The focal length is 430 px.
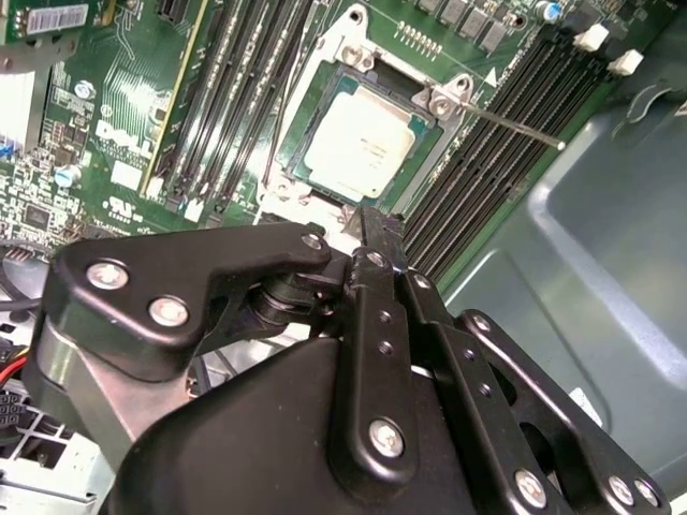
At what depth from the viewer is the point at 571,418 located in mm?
96

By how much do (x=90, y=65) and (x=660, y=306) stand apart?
0.242 meters

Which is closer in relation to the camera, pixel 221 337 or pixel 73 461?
pixel 221 337

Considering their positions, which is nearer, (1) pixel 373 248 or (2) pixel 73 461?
(1) pixel 373 248

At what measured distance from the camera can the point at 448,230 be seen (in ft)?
0.748

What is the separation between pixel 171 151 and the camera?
7.59 inches

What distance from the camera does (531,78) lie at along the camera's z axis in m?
0.189

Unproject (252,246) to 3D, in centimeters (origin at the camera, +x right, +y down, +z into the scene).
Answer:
(-2.1, -0.2, 9.9)

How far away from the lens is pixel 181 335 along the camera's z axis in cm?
6.7

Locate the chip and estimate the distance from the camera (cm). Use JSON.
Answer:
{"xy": [363, 138], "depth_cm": 19.6}

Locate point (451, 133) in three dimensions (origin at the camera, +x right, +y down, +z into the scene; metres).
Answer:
(0.052, -0.058, 0.202)

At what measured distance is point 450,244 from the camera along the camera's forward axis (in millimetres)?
235

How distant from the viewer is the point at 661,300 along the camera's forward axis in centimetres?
14.1

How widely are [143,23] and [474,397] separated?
0.622ft

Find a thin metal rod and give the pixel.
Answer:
(514,123)

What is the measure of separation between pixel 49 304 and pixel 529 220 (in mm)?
206

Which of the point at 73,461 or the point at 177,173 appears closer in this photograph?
the point at 177,173

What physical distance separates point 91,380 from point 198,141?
0.155 meters

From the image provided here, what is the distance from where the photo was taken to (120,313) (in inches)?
2.52
